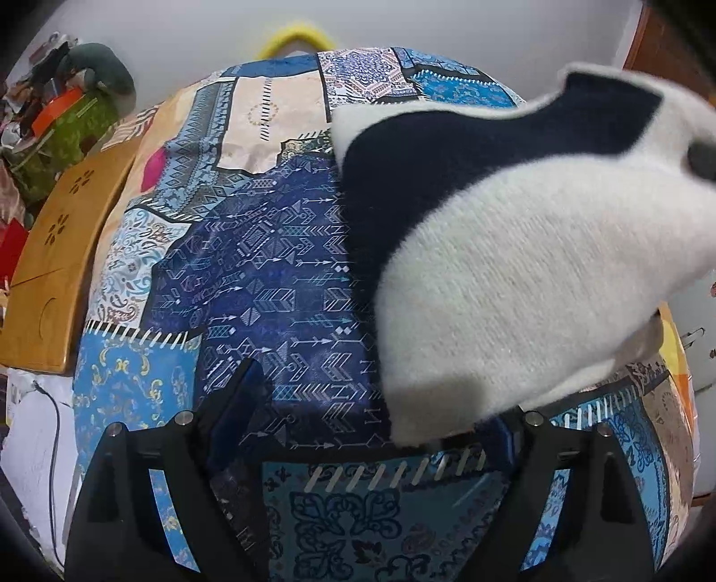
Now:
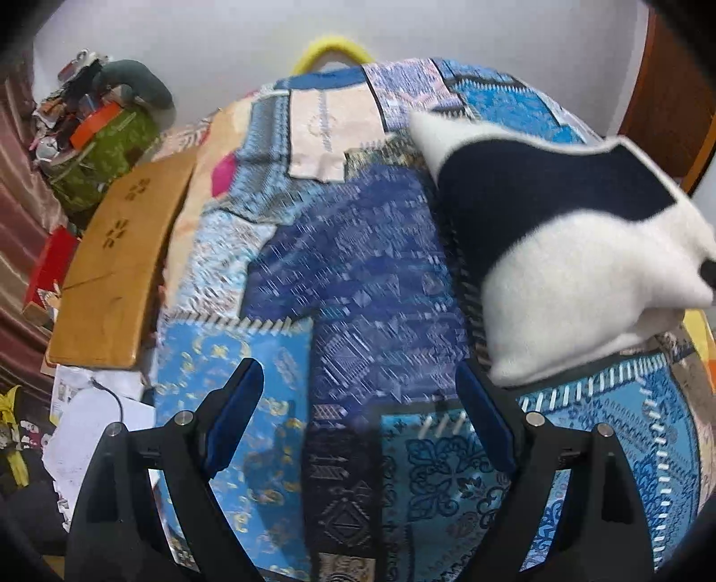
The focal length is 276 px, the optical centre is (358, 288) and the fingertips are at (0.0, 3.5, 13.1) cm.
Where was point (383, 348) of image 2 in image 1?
[268, 380]
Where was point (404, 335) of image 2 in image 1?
[293, 365]
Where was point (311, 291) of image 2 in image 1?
[206, 303]
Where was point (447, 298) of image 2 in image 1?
[352, 319]
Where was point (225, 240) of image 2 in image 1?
[137, 242]
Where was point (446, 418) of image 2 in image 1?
[340, 470]
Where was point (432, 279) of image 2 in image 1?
[337, 295]
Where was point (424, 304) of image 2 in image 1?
[323, 326]
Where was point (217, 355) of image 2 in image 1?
[120, 369]
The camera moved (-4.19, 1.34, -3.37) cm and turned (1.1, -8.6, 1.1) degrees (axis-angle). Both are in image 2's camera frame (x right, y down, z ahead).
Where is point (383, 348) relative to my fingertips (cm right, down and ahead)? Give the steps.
Match in image 1: (268, 380)
Lens distortion: too large to triangulate
Depth ≈ 17.1 cm
Right of the camera = (x - centre x) * depth / focal length = (383 - 358) * 17.1 / 276 = 1.5 cm
Down from the camera = (y - centre y) * depth / focal length = (348 - 288) * 17.1 / 276 = 3.7 cm
From the fingertips = (right, down, depth) - fingertips = (1.5, 3.7, 17.1) - (0.0, 3.5, 13.1) = (1.5, 0.2, 4.0) cm
Between the fingers? no
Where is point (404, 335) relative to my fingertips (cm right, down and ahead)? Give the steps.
Match in image 1: (293, 365)
Lens distortion: small
Without the rotation = (293, 365) rotated by (-1.1, 8.6, -1.1) degrees = (337, 370)
Shift in x = 337 - 404 = -67 px
Pixels from centre = 337 - 358 = -21 px
Depth = (focal length * move right - pixels from centre * move ahead) / shift = (276 * (-4.19) - (-21) * (-3.37)) / (-67) = (-1156.44 - 70.77) / (-67) = -1227.21 / (-67) = 18.3 cm
Right of the camera = (x - centre x) * depth / focal length = (404 - 358) * 18.3 / 276 = 3.1 cm
Down from the camera = (y - centre y) * depth / focal length = (335 - 288) * 18.3 / 276 = 3.1 cm
From the fingertips = (right, down, depth) - fingertips = (3.1, 3.1, 18.3) - (0.0, 3.5, 13.1) = (3.1, -0.4, 5.2) cm
Between the fingers? no
